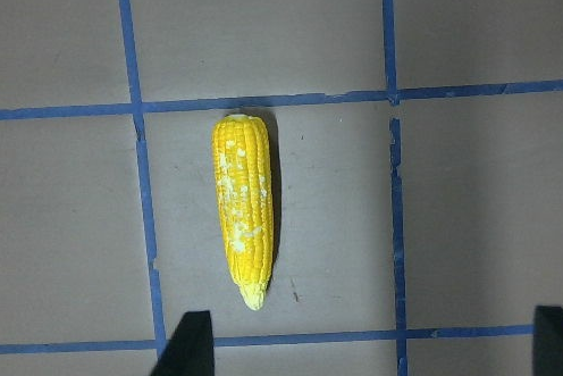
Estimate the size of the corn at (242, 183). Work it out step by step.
Real span: about 18.0 cm
Opposite edges: (238, 114), (251, 308)
Apparent span = sqrt((251 - 238)^2 + (308 - 114)^2) = 194 px
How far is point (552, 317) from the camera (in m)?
0.135
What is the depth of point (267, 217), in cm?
46.0
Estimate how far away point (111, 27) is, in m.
0.475
